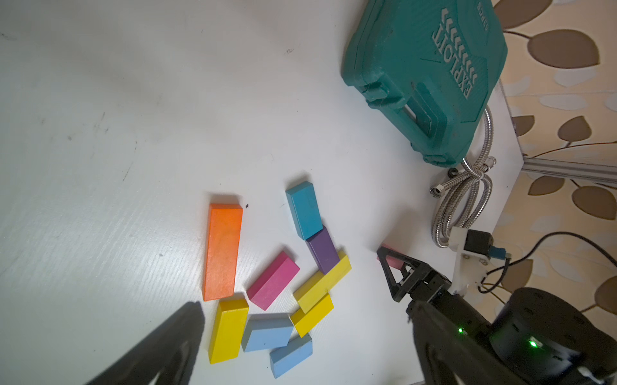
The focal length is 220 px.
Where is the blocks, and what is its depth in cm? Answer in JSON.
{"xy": [221, 250], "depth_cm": 20.5}
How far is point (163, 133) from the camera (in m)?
0.171
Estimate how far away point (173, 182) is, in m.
0.183
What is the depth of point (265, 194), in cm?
23.0
